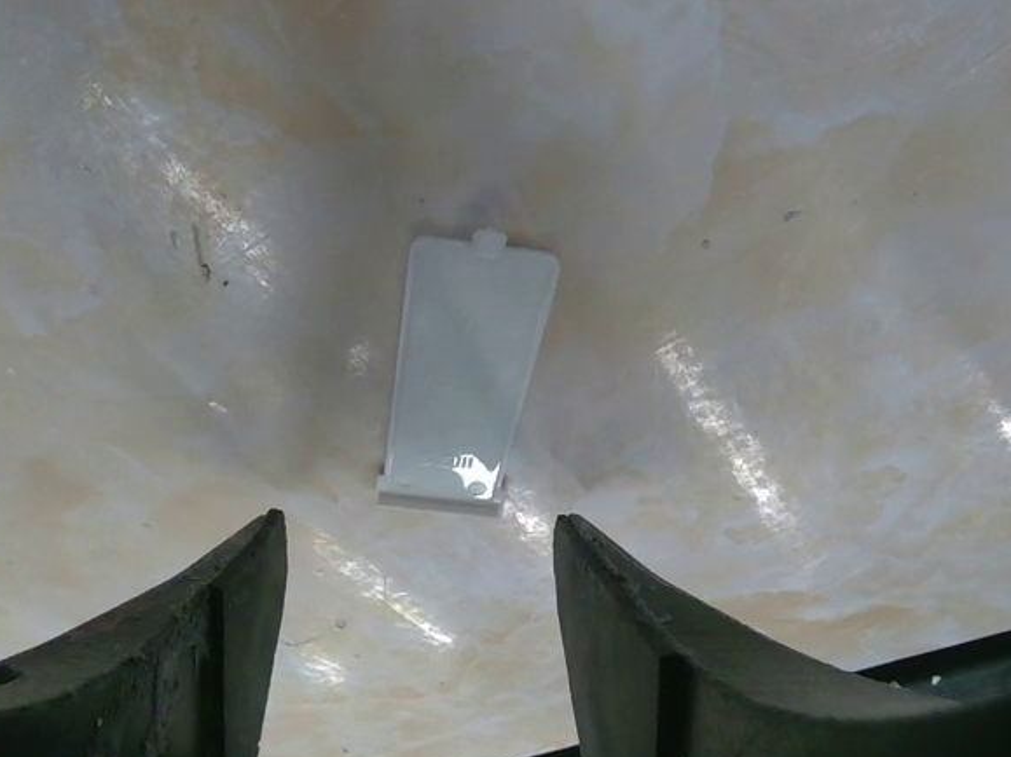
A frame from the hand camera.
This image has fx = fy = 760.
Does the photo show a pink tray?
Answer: no
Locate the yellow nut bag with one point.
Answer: no yellow nut bag in this image
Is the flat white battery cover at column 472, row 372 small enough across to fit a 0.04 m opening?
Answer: yes
